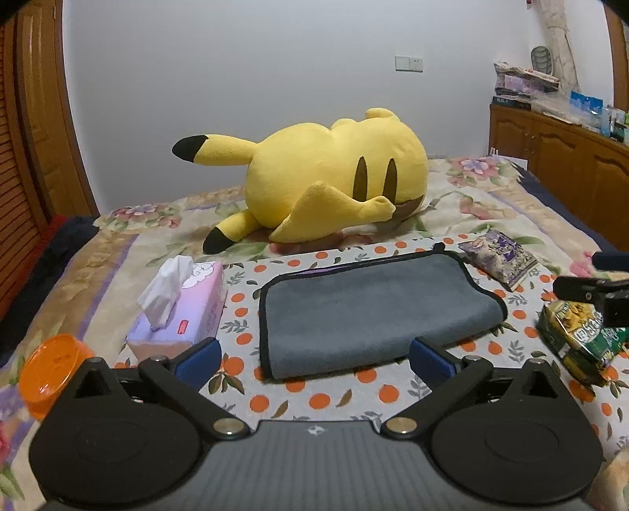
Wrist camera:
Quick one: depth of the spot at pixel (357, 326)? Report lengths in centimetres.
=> 33.2
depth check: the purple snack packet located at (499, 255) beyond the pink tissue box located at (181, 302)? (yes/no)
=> Yes.
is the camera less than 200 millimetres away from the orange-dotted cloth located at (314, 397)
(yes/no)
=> No.
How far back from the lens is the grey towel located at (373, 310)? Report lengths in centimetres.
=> 35.6
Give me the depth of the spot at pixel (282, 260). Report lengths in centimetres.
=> 49.6
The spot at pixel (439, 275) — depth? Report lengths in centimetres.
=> 40.1
